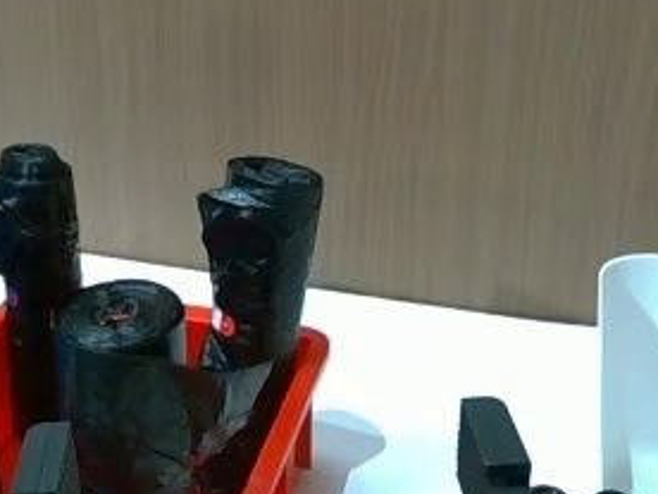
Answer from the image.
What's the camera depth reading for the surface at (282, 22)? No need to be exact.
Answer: 59cm
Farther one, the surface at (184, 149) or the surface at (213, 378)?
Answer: The surface at (184, 149)
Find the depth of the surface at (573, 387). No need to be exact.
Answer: 58cm
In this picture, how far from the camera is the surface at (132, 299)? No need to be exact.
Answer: 32cm
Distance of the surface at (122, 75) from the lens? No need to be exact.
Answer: 63cm
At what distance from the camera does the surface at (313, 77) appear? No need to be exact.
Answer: 60cm
